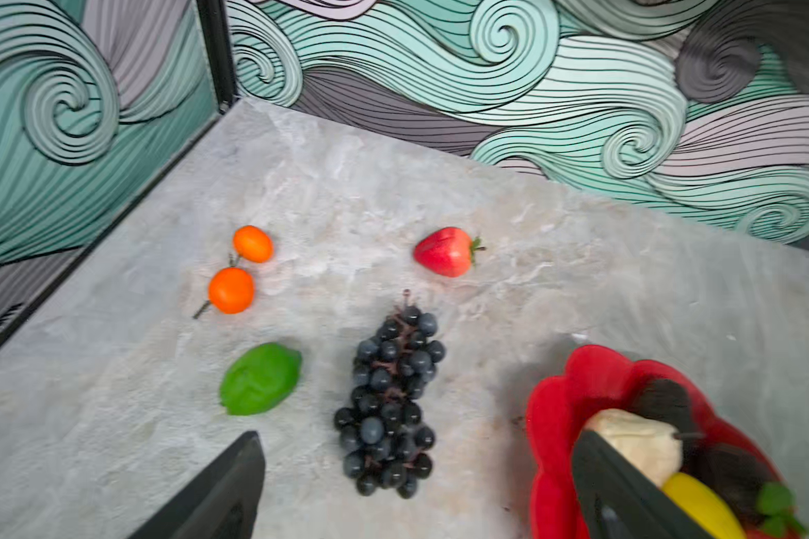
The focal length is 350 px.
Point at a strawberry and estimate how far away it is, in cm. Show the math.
Pixel: (447, 248)
Edge pixels: (429, 235), (470, 266)
Span in the image = √((470 − 429)² + (266 − 235)²) = 51 px
True span ≈ 6.1 cm
Distance = focal length × true span ÷ span in the image = 350 × 6.1 ÷ 51 = 41.9 cm
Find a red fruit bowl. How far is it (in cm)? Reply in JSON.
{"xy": [602, 380], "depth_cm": 35.8}
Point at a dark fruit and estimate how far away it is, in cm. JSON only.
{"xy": [426, 436], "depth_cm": 30.7}
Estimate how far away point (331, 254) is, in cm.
43.2
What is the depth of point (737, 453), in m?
0.305
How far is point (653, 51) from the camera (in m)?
0.506
